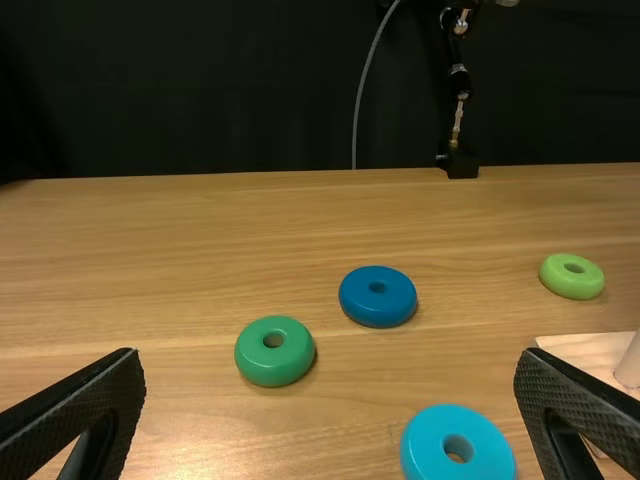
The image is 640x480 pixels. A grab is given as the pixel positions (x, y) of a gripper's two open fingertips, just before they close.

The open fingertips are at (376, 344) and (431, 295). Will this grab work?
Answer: No

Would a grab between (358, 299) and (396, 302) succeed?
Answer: No

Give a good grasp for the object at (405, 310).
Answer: [[328, 294], [427, 306]]

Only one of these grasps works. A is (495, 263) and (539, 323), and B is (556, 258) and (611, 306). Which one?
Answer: B

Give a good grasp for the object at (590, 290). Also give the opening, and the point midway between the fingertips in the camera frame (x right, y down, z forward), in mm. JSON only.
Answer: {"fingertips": [[527, 267], [614, 297]], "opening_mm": 75, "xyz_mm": [233, 41, 368]}

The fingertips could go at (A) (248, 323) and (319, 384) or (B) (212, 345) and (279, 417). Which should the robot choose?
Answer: A

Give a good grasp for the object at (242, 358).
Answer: [[220, 363], [327, 349]]

